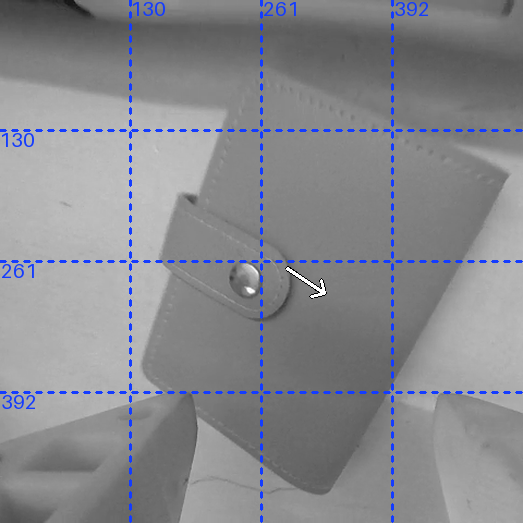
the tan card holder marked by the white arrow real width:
78 millimetres
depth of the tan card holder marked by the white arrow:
115 millimetres
